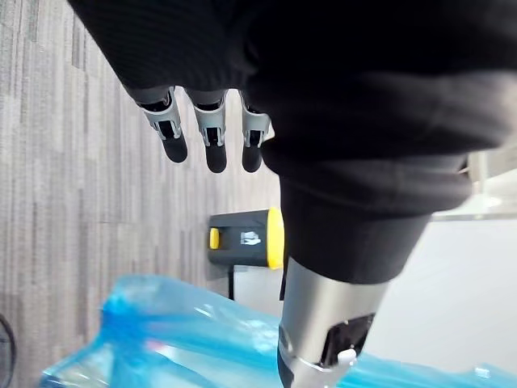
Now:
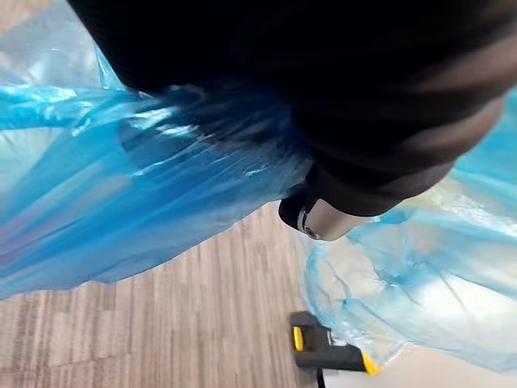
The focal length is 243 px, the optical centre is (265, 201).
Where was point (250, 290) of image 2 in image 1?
[162, 182]
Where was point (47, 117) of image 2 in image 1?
out of view
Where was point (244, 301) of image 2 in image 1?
[151, 191]
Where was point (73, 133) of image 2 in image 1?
out of view
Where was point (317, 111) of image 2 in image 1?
on the gripper
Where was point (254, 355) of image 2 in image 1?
[159, 246]
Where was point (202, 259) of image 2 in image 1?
[88, 126]
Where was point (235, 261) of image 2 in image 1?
[142, 144]
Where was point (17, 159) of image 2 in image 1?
out of view
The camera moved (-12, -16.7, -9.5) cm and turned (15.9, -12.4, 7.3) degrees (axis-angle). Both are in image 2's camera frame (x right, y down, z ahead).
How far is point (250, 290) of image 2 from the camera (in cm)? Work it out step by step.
Same point in image 1: (162, 182)
Lens distortion: small
With the camera's turn undone = (162, 182) rotated by (-15.9, 12.4, -7.3) degrees = (221, 259)
Shift in y = 259 - 290 = -31 px
Pixels from centre = 259 - 201 = 58 px
Depth = (focal length * move down - pixels from centre * move ahead) / shift = (243 * (-16.7) - 58 * (-9.5)) / (-31) = (-4058.1 - (-551)) / (-31) = -3507.1 / (-31) = 113.1 cm
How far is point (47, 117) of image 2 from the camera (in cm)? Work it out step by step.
Same point in image 1: out of view, so can't triangulate
Estimated depth ~ 9.4 cm
